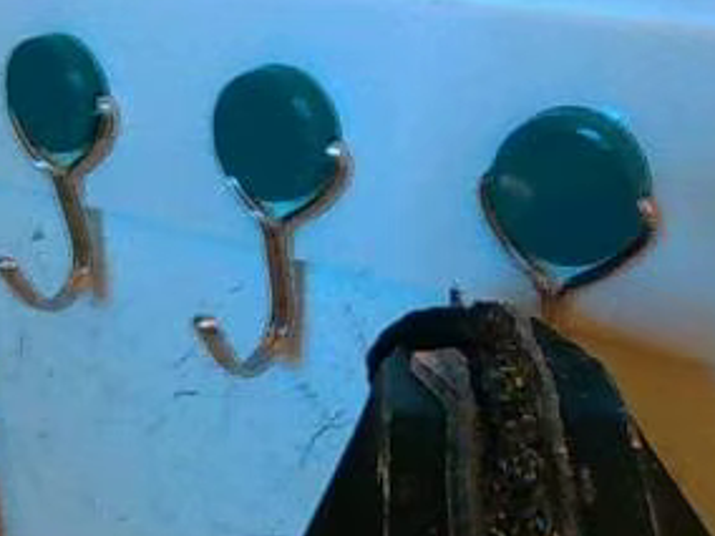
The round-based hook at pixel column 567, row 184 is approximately 2.1 centimeters in width.
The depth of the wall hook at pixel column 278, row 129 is 14.3 centimeters.
